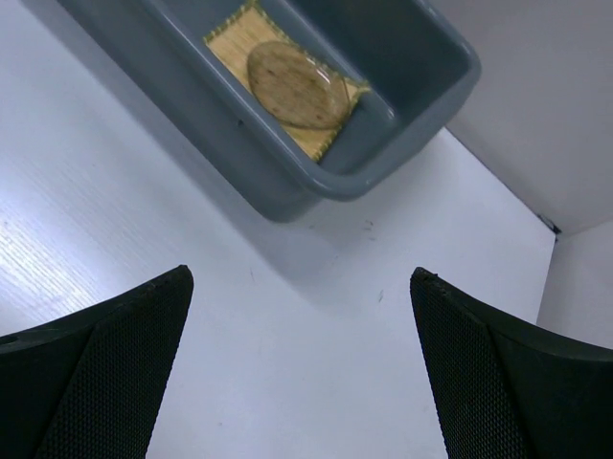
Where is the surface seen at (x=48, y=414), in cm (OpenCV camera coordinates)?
(-5.0, 3.5, 7.0)

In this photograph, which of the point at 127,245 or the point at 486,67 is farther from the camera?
the point at 486,67

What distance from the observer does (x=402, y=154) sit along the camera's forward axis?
1.133 ft

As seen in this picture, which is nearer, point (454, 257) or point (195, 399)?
point (195, 399)

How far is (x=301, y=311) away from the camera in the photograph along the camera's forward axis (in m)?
0.398

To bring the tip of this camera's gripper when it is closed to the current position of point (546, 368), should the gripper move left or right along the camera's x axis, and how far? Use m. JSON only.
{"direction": "right", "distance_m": 0.044}

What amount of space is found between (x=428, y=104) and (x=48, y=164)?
0.476m

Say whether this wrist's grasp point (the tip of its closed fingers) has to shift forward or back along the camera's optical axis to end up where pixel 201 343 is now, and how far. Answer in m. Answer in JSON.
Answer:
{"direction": "forward", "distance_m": 0.193}

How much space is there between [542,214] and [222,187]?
1.952 ft

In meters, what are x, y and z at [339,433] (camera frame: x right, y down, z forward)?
(0.024, 0.202, 0.364)

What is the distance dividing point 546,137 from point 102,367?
703 mm

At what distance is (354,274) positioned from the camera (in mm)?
447

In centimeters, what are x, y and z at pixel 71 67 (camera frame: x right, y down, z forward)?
(-25.7, -16.9, 39.2)

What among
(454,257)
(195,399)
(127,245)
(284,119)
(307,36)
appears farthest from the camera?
(307,36)

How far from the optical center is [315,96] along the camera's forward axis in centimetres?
51.7

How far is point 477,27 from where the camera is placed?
563 millimetres

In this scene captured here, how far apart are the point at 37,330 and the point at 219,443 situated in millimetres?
284

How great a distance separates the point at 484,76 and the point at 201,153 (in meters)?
0.471

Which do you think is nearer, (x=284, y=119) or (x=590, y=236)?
(x=284, y=119)

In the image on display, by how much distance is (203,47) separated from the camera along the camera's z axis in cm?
30.3

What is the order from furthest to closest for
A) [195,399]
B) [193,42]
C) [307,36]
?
[307,36] > [195,399] > [193,42]

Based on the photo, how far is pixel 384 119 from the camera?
0.587 meters

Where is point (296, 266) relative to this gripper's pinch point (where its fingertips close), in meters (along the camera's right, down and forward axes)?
(-0.015, 0.025, 0.268)

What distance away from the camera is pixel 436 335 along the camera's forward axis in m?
0.117

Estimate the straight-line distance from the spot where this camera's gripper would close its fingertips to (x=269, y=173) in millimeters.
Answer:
214

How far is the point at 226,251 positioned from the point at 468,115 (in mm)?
508

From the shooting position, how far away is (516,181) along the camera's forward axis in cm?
68.4
